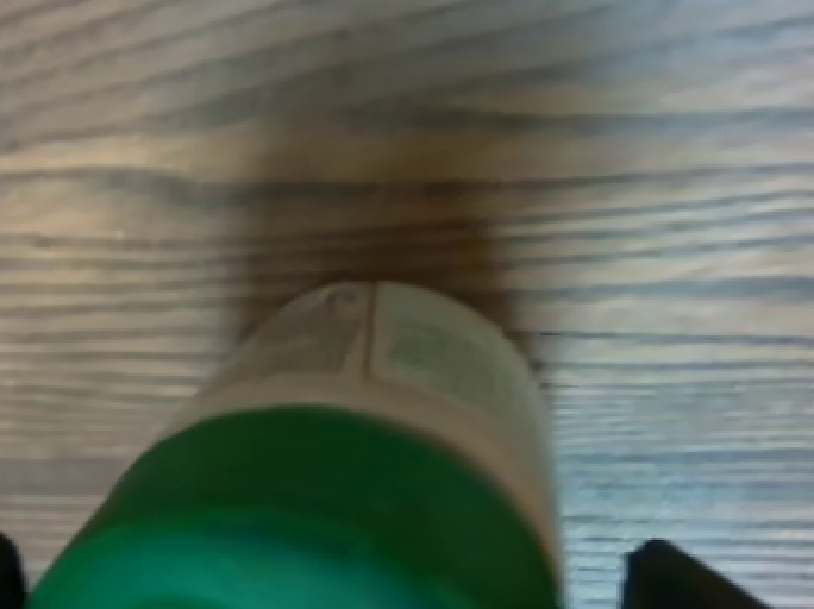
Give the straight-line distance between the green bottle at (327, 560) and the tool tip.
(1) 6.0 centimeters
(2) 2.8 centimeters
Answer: 2
